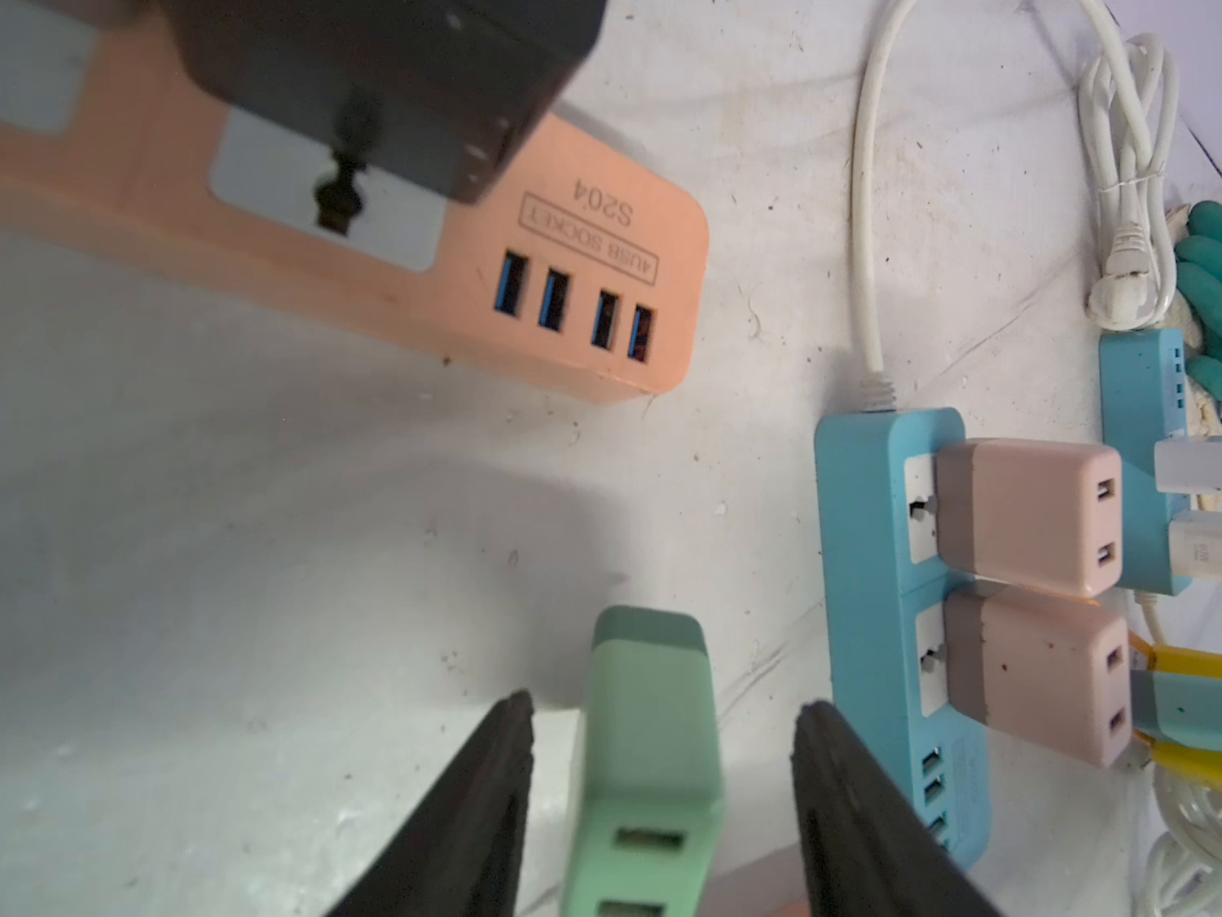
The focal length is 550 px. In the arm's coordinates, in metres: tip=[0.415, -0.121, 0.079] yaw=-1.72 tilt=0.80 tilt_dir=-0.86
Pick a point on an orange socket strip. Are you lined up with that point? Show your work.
Orange socket strip: pixel (100, 188)
Going straight down, the gripper lands at: (544, 647)
Gap right in the image ≈ -0.082 m
Gap up in the image ≈ 0.080 m
Image right, in the arm's axes = (cos(yaw), sin(yaw)) = (cos(-1.72), sin(-1.72)) = (-0.149, -0.989)
Image up, in the arm's axes = (-sin(yaw), cos(yaw)) = (0.989, -0.149)
Move = gap right * image right + gap up * image up = -0.082 * (-0.149, -0.989) + 0.080 * (0.989, -0.149) = (0.091, 0.069) m
Goal = tip + move = (0.415, -0.121) + (0.091, 0.069) = (0.506, -0.052) m
Length of the move = sqrt(0.091^2 + 0.069^2) = 0.114 m
Lined up (within 0.02 m)? 0.114 >= 0.02, so no
